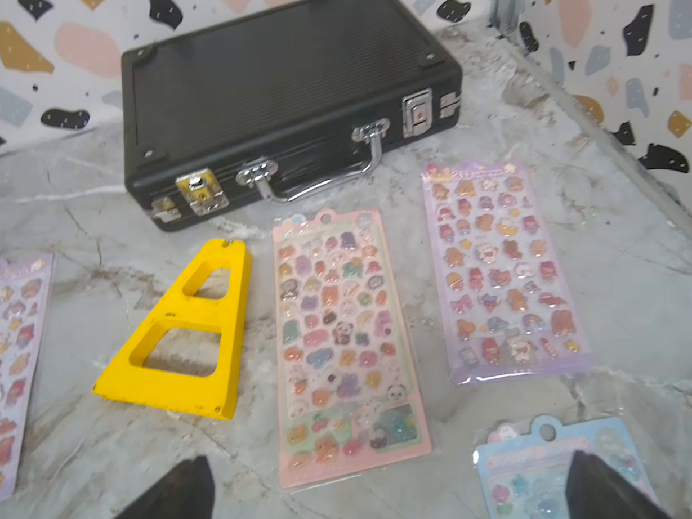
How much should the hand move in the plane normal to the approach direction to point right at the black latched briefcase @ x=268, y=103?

left: 4.2 in, up: 2.2 in

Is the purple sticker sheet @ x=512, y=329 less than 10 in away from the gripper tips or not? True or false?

true

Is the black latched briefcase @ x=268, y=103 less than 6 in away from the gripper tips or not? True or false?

false

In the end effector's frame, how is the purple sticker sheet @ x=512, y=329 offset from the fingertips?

right: 3.4 in, down: 2.9 in, forward: 6.3 in

